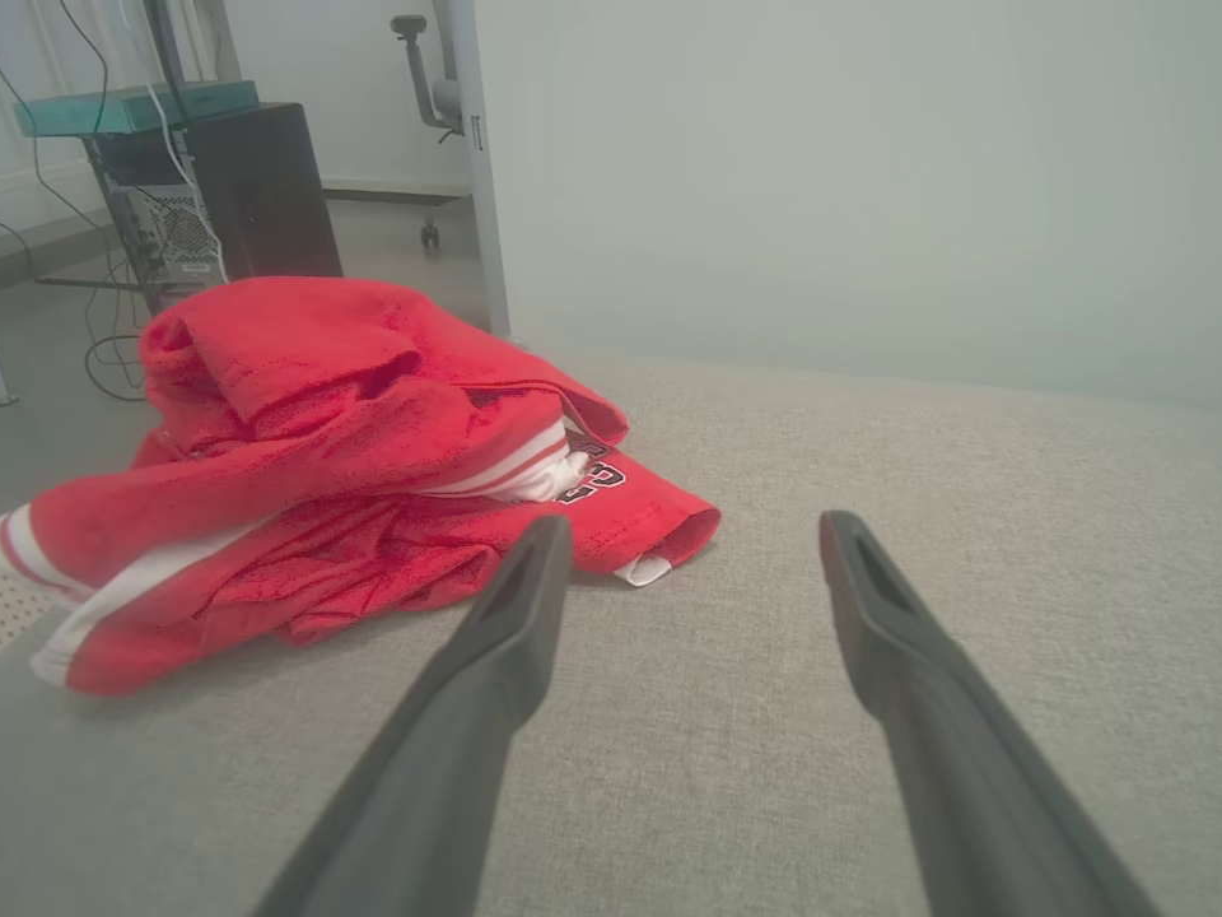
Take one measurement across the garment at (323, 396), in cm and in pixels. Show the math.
Actual span ≈ 14.3 cm
Edge pixels: (298, 277), (370, 612)
Span in pixels = √((370 - 298)² + (612 - 277)²) = 343 px
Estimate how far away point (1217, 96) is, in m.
0.596
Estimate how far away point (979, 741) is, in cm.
6.4
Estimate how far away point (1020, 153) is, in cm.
65.2
